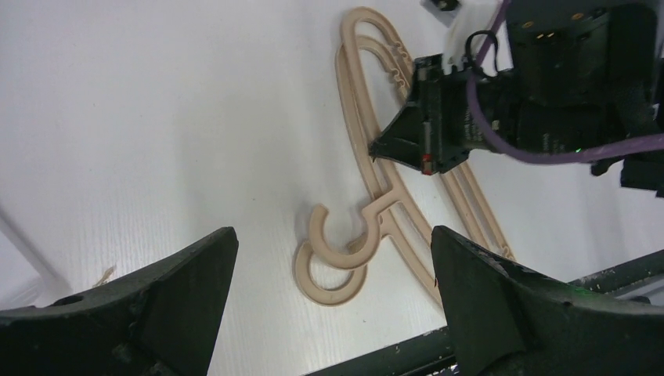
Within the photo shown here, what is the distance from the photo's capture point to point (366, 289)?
0.36 metres

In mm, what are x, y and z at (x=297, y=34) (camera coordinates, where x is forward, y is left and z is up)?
(368, 43, 168)

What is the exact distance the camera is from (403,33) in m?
0.42

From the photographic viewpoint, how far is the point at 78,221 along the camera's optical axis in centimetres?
27.1

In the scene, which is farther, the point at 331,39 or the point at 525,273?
the point at 331,39

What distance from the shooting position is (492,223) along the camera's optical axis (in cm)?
43.9

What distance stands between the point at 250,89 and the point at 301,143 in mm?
74

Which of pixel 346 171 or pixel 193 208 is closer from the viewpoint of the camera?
pixel 193 208

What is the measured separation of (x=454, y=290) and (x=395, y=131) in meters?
0.23

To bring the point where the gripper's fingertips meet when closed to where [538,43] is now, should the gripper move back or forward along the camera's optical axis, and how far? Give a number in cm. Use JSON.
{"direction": "forward", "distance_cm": 2.7}

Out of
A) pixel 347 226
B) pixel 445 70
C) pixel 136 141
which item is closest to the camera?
pixel 445 70

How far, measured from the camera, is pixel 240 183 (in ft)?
1.06

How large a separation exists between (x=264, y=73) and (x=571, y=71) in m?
0.27

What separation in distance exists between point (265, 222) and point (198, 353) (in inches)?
8.81

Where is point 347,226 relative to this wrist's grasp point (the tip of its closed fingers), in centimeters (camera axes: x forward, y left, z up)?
(21.3, -1.3, -2.1)

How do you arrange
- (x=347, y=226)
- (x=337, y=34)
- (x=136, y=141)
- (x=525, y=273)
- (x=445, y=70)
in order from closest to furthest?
(x=525, y=273), (x=445, y=70), (x=136, y=141), (x=347, y=226), (x=337, y=34)

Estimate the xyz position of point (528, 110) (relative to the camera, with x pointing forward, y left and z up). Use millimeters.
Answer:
(225, -128, 53)

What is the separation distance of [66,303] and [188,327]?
0.116 ft

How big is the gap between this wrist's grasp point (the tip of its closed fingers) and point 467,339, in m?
0.07

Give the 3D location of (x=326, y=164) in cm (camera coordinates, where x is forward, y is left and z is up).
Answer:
(36.1, 1.2, 2.7)

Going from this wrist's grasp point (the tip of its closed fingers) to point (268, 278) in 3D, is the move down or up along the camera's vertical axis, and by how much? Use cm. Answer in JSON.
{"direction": "down", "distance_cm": 6.7}

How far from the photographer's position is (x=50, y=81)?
10.83 inches

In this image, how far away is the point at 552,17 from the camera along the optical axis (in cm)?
16.9

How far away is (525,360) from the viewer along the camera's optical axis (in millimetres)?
75

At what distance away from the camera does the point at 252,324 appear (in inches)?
12.29

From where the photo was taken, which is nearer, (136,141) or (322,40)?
(136,141)

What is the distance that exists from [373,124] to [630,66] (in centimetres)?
24.1
